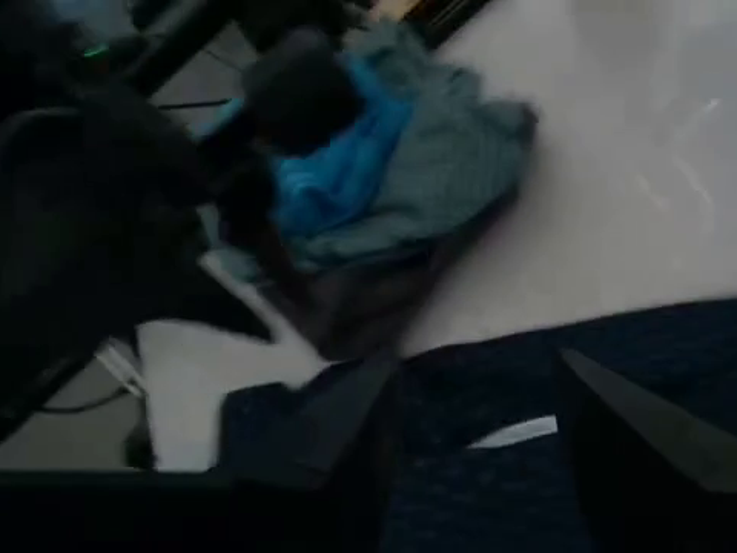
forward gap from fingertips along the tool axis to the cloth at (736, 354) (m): 0.15
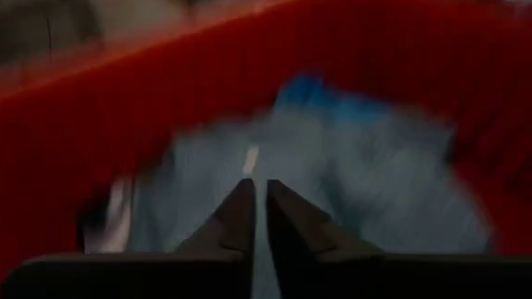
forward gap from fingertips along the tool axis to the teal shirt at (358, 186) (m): 0.13
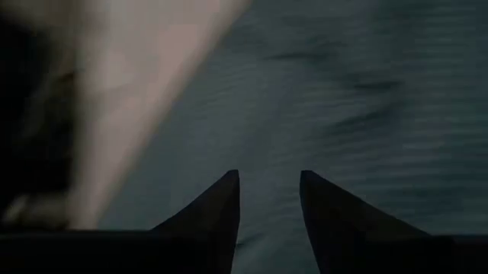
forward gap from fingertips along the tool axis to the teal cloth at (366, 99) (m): 0.07
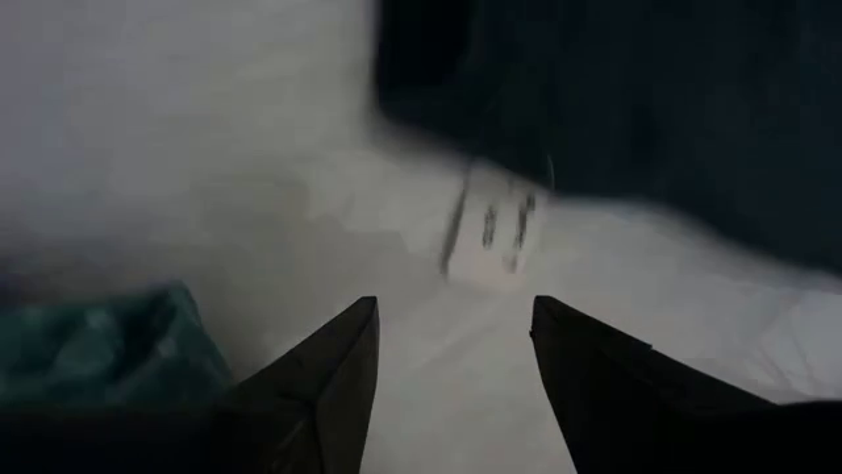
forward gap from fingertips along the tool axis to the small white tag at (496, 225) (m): 0.08
